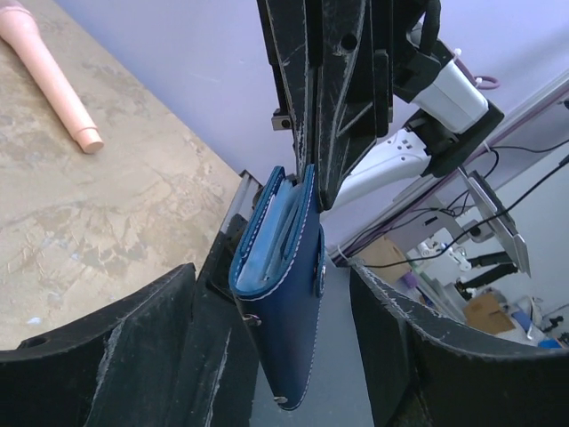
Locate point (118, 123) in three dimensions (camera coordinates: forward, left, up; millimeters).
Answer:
(532, 266, 144)

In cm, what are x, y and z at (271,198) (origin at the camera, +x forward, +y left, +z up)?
(14.9, 0.8, 0.8)

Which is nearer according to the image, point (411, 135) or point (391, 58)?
point (391, 58)

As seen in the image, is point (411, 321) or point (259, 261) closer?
point (411, 321)

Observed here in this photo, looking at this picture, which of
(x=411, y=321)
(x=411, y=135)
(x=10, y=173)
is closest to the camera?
(x=411, y=321)

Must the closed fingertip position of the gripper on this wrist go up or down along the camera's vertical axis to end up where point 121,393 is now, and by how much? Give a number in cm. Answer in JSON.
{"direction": "down", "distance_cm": 1.8}

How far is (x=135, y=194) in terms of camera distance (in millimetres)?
458

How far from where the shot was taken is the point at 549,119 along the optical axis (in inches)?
26.73

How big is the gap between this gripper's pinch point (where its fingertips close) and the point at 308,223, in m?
0.027

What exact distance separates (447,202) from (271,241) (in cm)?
78.3

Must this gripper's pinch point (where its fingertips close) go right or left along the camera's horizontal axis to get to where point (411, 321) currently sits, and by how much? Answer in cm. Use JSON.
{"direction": "right", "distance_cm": 3.9}

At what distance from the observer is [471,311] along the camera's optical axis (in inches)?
104.21

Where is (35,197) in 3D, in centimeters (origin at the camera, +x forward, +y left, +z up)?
(33.9, 25.3, 1.9)

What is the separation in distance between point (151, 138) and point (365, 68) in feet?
1.577

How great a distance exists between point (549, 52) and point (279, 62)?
2.351ft

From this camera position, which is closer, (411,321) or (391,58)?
(411,321)

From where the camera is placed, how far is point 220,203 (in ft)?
2.034

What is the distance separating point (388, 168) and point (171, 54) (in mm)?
488

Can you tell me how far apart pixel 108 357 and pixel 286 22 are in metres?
0.165

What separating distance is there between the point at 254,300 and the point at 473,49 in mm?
726

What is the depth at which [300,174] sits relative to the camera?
161mm

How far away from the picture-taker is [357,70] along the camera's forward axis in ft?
0.624

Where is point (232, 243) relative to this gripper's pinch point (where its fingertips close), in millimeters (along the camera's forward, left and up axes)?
(378, 79, -16)

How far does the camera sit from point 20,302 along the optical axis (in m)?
0.270

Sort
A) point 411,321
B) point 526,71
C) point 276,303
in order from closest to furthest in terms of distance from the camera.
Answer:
point 411,321 → point 276,303 → point 526,71

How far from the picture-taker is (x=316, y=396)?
463 mm

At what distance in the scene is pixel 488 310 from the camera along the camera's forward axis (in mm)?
2567
